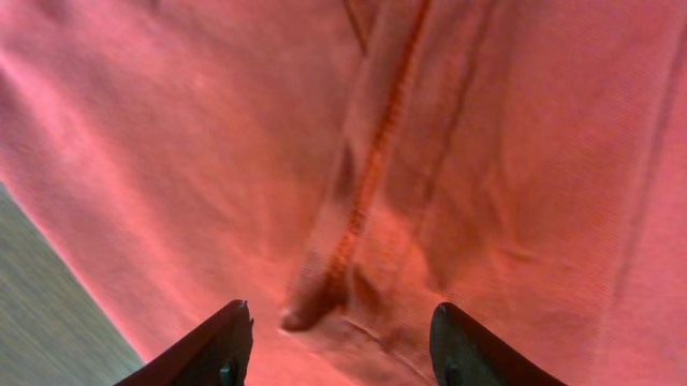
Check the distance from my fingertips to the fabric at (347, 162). 4.4 cm.
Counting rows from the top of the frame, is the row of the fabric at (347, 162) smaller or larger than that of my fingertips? Smaller.
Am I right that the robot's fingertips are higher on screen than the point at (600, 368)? Yes.
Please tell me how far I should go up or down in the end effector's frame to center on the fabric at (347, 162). Up: 3.6 cm.
